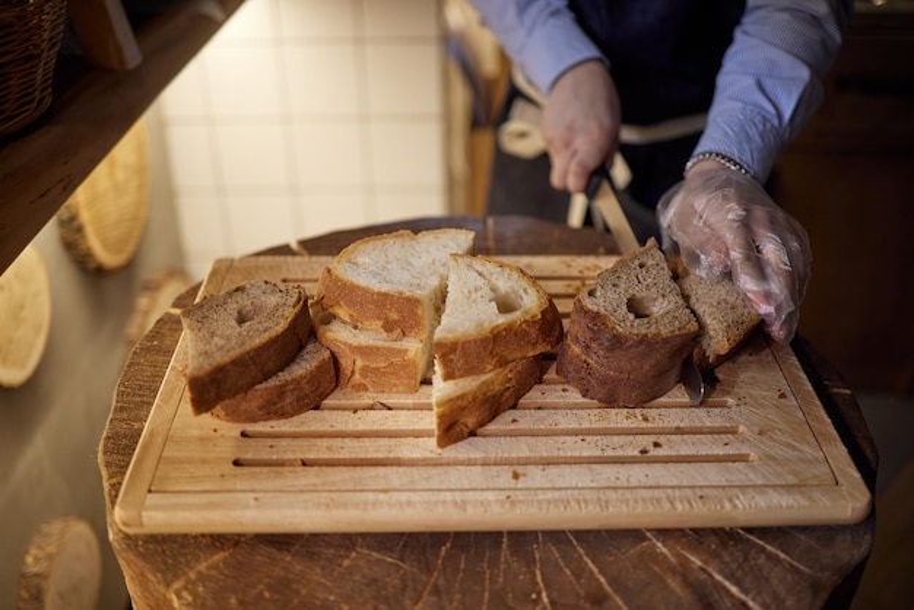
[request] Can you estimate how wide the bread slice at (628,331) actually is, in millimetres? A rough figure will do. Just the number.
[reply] 82
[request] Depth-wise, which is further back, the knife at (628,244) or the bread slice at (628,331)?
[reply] knife
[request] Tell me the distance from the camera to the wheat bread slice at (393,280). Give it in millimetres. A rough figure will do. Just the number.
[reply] 850
